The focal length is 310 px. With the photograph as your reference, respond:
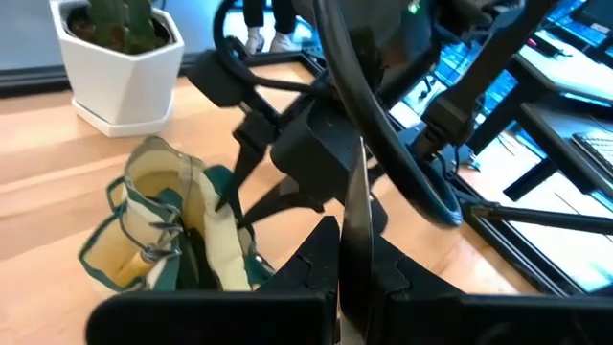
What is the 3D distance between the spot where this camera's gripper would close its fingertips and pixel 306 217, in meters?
0.355

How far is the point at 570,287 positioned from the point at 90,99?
0.796m

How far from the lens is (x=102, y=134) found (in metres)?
0.430

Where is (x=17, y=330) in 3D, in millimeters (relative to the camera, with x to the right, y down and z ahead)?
(-257, 136, 272)

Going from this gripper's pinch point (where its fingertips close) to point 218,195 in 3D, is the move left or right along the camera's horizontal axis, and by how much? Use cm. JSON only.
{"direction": "left", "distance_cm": 8.8}

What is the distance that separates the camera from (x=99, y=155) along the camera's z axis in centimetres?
40.7

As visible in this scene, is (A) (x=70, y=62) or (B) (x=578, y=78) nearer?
(A) (x=70, y=62)

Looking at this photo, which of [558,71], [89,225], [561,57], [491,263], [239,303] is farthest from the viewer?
[561,57]

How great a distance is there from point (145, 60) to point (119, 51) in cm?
4.8

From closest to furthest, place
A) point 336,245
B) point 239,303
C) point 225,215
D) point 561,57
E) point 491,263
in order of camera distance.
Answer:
point 239,303 < point 336,245 < point 225,215 < point 491,263 < point 561,57

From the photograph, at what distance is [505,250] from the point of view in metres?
0.545

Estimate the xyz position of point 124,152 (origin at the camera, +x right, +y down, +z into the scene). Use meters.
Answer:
(-0.255, -0.031, 0.423)

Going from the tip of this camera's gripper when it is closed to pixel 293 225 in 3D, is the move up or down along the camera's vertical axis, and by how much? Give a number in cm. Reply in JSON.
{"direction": "down", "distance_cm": 5.2}

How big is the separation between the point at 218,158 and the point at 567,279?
0.624 metres

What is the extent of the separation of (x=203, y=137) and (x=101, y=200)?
0.567ft

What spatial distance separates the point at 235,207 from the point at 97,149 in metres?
0.269

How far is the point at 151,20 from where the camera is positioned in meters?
0.408

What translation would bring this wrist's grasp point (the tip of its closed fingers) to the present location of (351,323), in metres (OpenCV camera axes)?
(0.001, 0.019, -0.030)

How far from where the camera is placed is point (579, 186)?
78.6cm

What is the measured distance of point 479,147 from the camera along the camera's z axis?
1043 mm

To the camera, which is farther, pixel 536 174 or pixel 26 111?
pixel 536 174

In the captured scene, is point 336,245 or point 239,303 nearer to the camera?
point 239,303

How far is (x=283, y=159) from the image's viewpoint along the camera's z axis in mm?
181

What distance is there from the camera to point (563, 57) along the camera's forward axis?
3.526 feet

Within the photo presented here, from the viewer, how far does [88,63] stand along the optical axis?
353mm

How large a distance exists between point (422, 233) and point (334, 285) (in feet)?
1.646

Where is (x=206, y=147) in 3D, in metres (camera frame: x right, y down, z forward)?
(-0.160, -0.044, 0.481)
